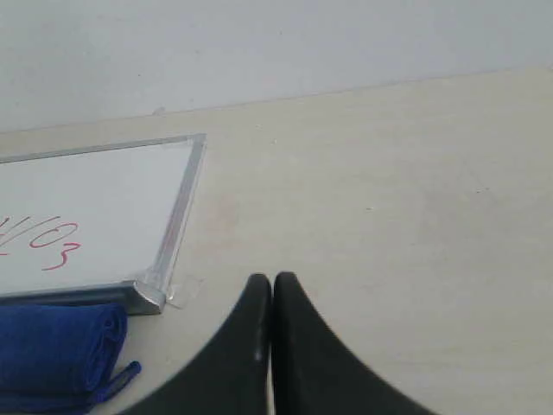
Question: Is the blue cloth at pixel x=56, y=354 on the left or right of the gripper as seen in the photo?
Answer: left

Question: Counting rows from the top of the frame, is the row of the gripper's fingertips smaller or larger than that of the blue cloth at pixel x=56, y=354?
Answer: smaller

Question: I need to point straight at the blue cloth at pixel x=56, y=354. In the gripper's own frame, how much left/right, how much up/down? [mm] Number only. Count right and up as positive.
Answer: -143, -130

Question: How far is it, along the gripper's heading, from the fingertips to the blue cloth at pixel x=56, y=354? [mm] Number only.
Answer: 129

